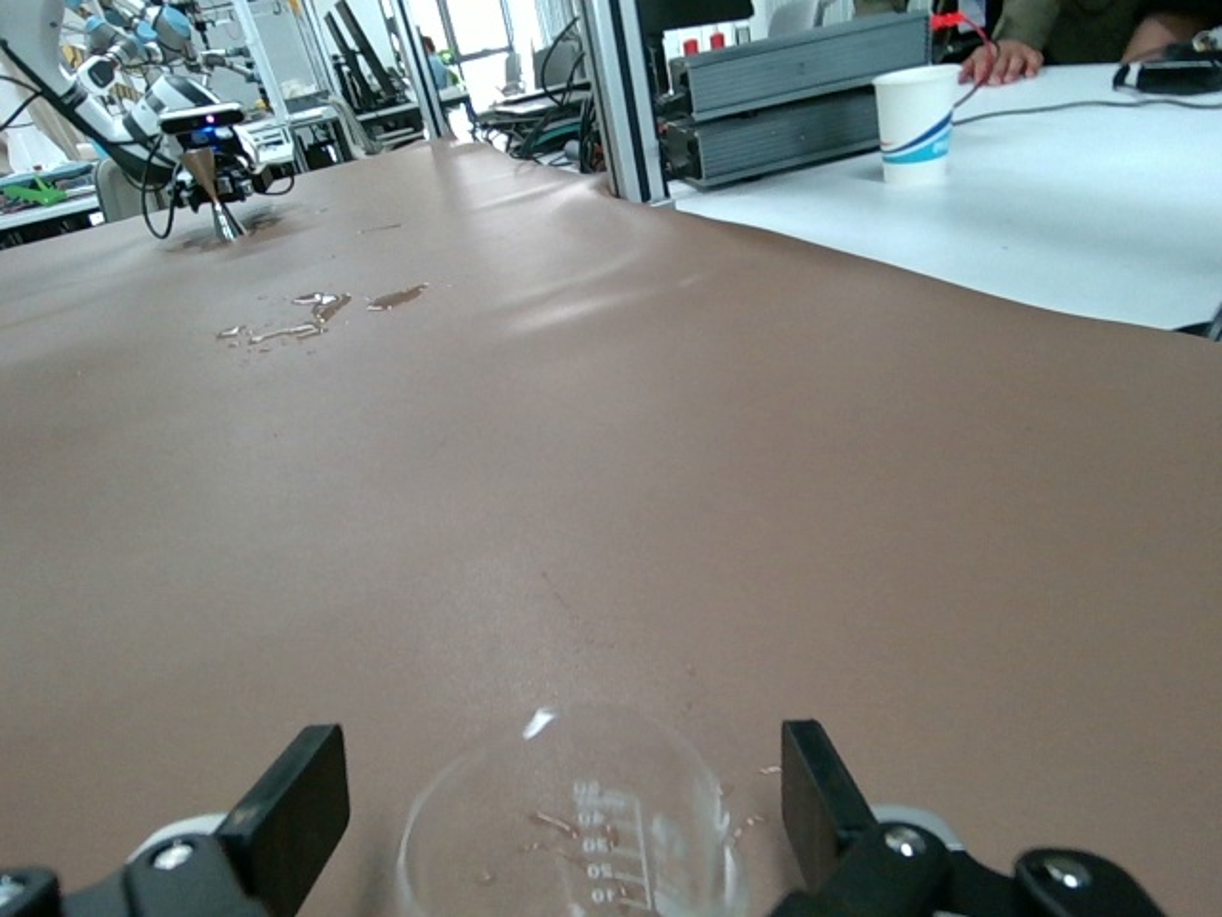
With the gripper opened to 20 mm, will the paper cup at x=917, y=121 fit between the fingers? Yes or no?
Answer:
No
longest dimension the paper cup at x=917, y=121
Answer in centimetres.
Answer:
9.1
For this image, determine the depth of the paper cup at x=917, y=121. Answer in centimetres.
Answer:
61.2
